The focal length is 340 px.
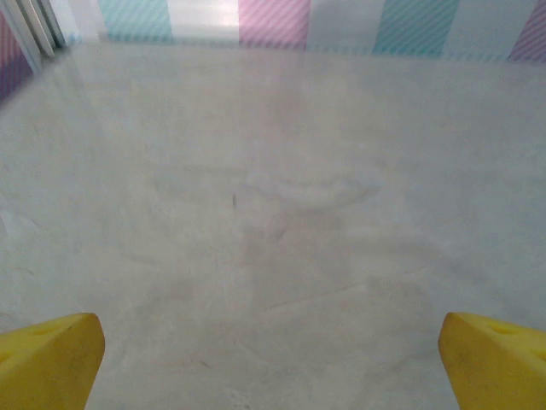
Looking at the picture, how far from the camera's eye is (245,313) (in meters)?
0.179

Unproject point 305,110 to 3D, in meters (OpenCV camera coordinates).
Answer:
(0.035, -0.090, 0.316)

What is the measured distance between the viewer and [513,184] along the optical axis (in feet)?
0.835

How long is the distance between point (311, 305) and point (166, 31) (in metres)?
0.402

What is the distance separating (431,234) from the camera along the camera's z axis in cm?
21.9

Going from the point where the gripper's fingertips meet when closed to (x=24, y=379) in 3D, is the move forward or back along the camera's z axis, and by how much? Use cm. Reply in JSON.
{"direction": "back", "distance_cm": 2.8}

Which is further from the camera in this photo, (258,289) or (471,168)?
(471,168)

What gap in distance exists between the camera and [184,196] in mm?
236

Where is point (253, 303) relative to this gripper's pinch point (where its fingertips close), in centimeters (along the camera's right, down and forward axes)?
(-0.9, 1.8, 9.0)

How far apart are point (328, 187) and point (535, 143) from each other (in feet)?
0.657

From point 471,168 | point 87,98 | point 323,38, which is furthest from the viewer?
point 323,38

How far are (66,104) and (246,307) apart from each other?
267 mm

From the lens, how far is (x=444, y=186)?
0.251 meters

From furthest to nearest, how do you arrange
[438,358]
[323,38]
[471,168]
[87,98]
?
[323,38], [87,98], [471,168], [438,358]

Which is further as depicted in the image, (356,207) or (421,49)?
(421,49)

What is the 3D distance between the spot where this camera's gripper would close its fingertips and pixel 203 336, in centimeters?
9.0

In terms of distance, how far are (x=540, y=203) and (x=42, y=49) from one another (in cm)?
55.8

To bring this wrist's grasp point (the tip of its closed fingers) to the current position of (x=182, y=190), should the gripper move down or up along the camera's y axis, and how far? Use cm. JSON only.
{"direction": "up", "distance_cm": 4.6}

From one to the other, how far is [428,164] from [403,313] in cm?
13.7

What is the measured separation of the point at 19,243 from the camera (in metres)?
0.205

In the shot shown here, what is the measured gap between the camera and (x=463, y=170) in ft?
0.865

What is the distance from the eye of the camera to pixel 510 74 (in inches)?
14.94

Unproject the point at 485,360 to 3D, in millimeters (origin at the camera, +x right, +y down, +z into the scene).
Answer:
(50, 35, 76)

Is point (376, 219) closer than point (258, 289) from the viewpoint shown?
No

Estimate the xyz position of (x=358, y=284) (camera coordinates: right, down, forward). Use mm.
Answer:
(52, 45, 193)

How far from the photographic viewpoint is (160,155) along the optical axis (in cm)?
26.6

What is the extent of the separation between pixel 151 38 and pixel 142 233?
33.3 centimetres
